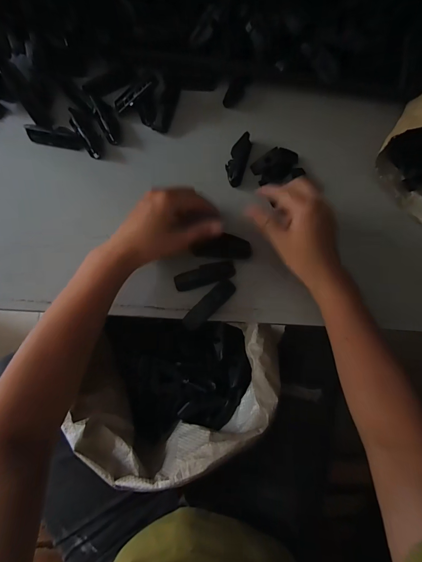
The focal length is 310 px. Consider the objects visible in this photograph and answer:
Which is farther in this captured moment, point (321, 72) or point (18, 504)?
point (321, 72)

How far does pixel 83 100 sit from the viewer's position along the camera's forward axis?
16.40 inches

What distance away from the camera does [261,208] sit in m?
0.341

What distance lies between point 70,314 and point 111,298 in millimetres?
45

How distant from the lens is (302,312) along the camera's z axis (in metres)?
0.405

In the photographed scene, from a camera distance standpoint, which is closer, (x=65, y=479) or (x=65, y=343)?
(x=65, y=343)

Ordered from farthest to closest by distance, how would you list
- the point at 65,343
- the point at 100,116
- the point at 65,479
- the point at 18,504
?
the point at 65,479, the point at 100,116, the point at 65,343, the point at 18,504

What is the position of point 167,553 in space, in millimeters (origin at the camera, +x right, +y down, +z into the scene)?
(-51, 318, 360)

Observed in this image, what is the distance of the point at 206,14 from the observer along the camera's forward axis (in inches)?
14.70

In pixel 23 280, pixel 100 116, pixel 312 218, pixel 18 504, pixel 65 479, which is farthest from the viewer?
pixel 65 479

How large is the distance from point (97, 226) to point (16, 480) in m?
0.272

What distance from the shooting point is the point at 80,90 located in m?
0.419

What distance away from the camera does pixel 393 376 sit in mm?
303

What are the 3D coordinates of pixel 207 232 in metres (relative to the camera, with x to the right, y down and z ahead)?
(-0.003, -0.053, 0.338)

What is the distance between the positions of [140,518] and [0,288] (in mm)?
367

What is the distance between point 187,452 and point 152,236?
11.30 inches

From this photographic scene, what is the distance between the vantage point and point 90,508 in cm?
45.9

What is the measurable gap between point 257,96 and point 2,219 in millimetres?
378

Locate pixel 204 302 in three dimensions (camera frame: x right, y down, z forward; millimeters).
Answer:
(-8, 25, 367)

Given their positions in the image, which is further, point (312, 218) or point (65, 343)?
point (312, 218)

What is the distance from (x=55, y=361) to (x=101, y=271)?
92 mm

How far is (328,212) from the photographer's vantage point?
325mm

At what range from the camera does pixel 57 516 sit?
0.455m
